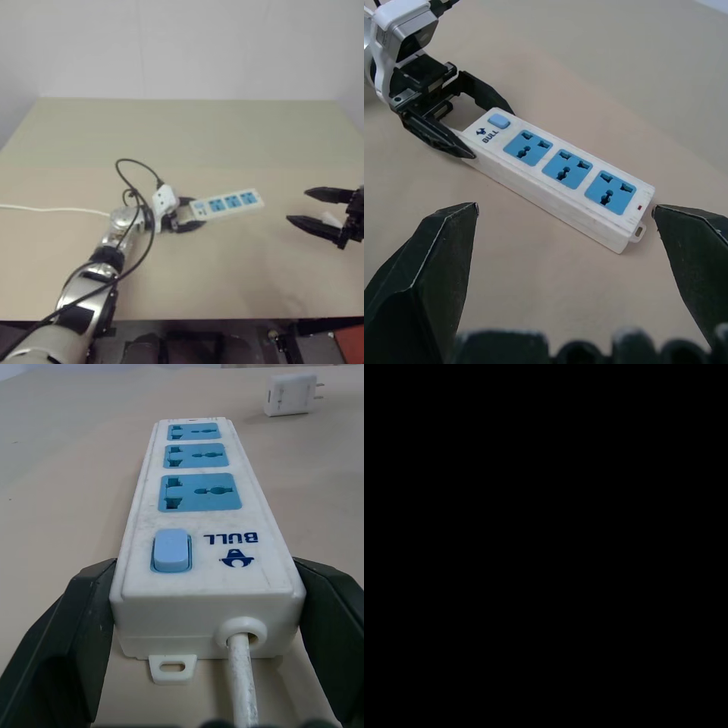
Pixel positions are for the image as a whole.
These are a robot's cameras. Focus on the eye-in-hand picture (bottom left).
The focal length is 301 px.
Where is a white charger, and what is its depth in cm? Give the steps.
Pixel: (293, 396)
Opposite edges: (266, 396), (316, 393)
Size in pixels = sqrt((316 - 266)^2 + (396 - 393)^2) = 50 px
True size ≈ 4.7 cm
Distance = focal length * true size / size in pixels = 301 * 4.7 / 50 = 28.3 cm
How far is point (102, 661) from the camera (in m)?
0.079
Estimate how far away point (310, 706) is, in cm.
8.8
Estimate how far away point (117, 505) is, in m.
0.190
